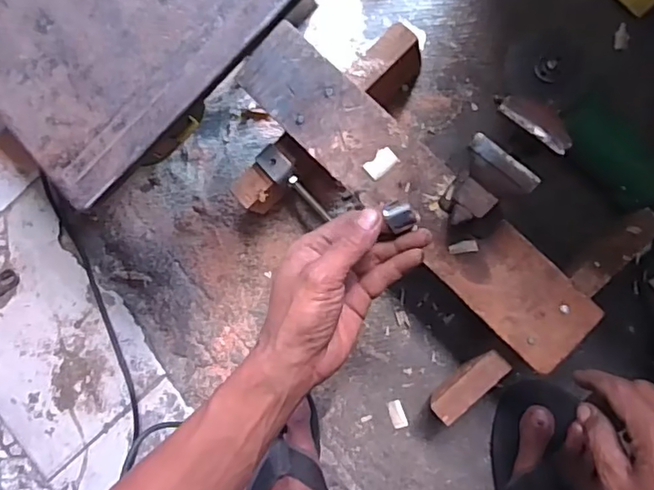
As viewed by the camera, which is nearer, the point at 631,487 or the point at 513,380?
the point at 631,487

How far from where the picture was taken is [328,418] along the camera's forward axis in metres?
0.63

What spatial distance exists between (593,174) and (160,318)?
20.14 inches

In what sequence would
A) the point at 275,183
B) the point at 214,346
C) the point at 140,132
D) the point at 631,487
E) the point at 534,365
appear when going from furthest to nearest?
the point at 214,346 → the point at 275,183 → the point at 534,365 → the point at 140,132 → the point at 631,487

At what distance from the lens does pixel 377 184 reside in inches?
20.53

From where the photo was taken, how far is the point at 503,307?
0.50 m

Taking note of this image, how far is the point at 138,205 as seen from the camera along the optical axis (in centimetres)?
68.2

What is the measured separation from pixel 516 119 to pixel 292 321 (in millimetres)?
232

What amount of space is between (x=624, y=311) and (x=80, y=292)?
624 millimetres

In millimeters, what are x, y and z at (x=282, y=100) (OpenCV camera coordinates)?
(-44, -143, 544)

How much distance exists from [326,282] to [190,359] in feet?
1.13

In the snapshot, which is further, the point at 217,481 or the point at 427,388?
the point at 427,388

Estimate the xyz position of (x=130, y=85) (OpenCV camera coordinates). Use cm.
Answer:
(-15.3, -12.4, 42.9)

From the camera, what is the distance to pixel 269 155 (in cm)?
57.3

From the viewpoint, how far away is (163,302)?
0.67 m

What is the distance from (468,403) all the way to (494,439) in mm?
105

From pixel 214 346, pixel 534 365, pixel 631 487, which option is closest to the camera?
pixel 631 487

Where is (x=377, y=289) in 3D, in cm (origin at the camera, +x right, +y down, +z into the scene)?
(3.9, 3.5, 42.9)

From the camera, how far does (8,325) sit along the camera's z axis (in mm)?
682

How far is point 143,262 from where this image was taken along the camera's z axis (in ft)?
2.22

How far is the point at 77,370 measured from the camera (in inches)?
26.37

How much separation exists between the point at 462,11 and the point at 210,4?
32.8cm
